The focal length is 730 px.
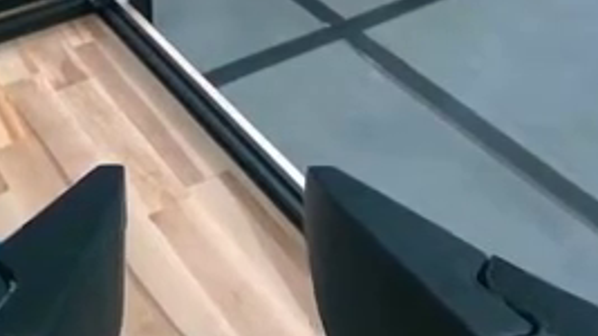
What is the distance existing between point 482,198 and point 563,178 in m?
0.237

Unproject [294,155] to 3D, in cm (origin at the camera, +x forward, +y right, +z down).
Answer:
(192.1, -1.8, -3.5)

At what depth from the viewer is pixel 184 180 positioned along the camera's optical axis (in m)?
0.636

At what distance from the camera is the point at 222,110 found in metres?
0.688

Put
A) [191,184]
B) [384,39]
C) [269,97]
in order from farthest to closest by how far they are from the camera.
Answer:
[384,39] > [269,97] > [191,184]

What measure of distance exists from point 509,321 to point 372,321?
0.072ft

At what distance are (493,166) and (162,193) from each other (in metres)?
1.485

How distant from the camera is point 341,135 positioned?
1.999 m

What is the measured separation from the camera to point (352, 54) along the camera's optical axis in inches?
88.90

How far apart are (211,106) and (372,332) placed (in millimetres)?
616

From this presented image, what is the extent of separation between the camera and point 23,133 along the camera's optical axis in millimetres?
650

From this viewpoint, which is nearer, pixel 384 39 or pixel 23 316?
pixel 23 316

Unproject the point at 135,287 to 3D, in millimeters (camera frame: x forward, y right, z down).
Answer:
(555, -125, 91)

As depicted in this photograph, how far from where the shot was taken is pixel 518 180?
1961mm

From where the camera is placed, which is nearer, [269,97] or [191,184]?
[191,184]

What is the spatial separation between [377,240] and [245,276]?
19.66 inches

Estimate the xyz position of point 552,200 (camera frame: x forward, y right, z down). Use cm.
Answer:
(192.6, 59.8, 7.0)

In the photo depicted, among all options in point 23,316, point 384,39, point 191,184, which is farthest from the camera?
point 384,39

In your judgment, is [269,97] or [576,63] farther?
[576,63]

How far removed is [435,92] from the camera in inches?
85.41

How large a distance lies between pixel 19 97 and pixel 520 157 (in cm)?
157.7

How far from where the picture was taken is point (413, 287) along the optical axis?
7.8cm

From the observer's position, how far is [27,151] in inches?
25.08
